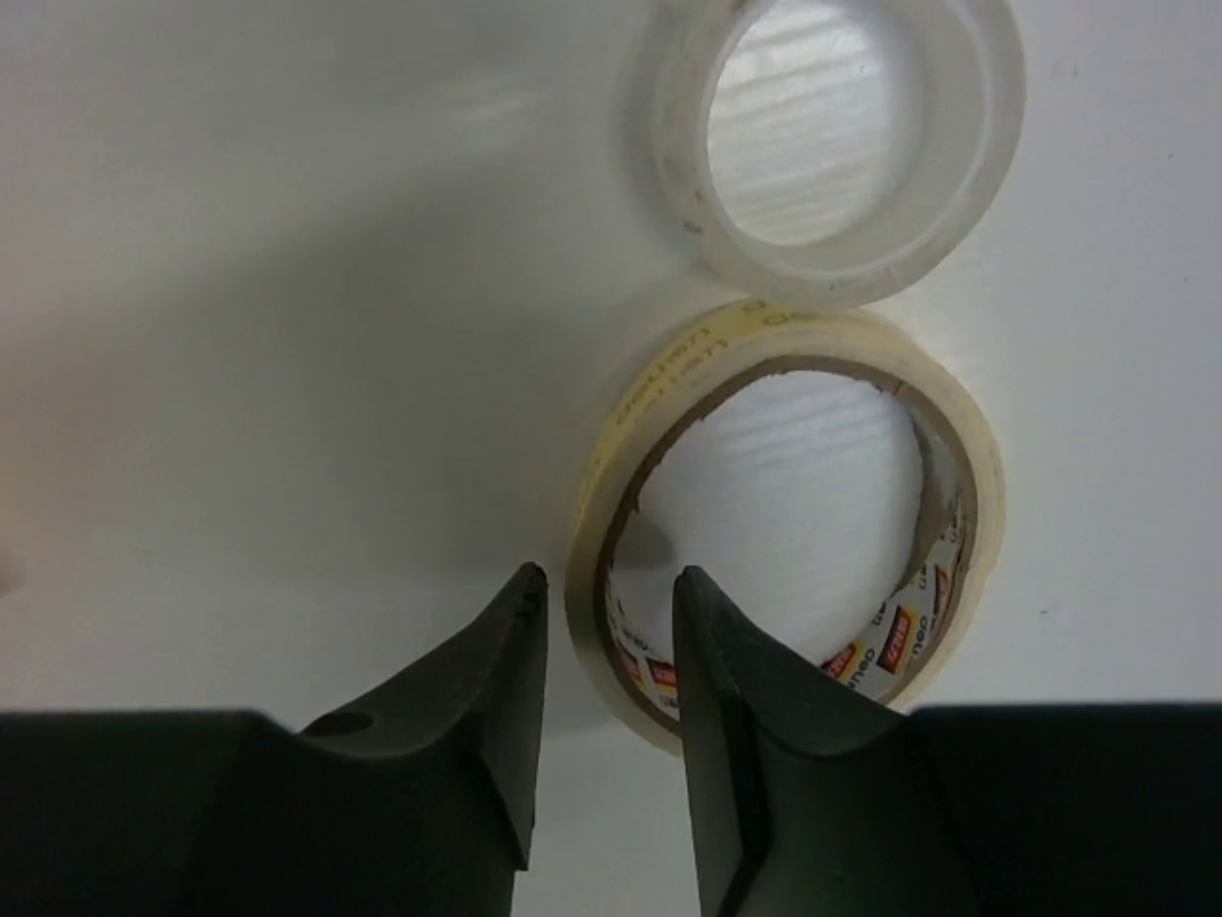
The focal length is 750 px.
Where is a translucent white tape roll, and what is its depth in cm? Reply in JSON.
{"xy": [957, 85], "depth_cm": 11.4}
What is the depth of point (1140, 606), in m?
0.167
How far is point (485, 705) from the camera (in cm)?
7.8
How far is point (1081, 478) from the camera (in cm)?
15.1
